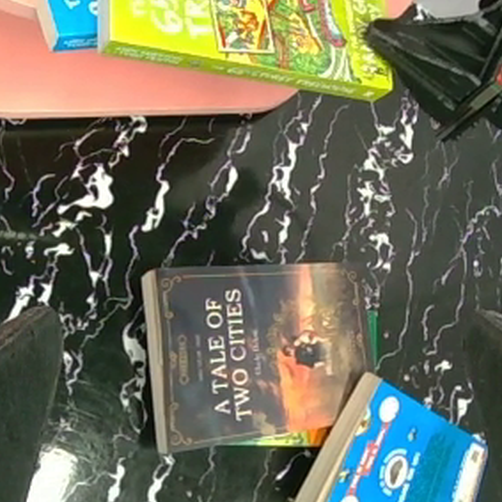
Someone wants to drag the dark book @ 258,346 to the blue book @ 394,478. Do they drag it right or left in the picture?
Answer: right
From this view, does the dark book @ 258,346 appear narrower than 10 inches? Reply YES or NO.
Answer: YES.
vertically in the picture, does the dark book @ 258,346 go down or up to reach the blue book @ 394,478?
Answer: down
